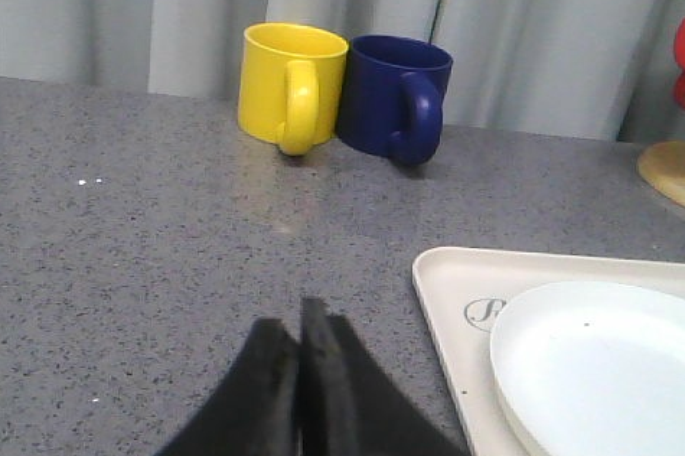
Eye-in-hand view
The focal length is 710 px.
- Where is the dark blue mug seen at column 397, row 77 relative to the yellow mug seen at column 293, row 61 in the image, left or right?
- right
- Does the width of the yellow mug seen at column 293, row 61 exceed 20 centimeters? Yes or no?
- no
